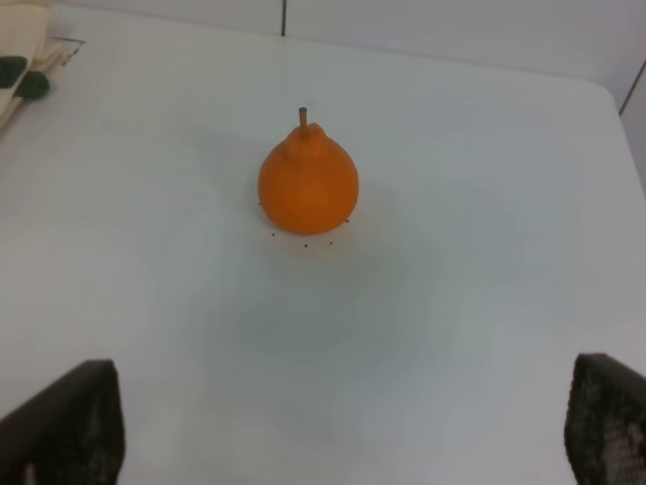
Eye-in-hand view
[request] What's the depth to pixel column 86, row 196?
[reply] It's about 0.512 metres away.
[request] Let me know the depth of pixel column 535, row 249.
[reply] About 0.507 metres from the camera.
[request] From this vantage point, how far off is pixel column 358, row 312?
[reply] About 0.453 metres.
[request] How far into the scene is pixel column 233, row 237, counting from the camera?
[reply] Pixel column 233, row 237 sits about 0.493 metres away.
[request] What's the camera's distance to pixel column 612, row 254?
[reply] Approximately 0.509 metres.
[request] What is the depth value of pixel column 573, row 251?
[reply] It's about 0.508 metres away.
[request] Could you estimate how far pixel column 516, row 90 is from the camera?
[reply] Roughly 0.656 metres from the viewpoint.
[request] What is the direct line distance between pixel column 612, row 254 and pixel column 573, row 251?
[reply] Around 0.031 metres.
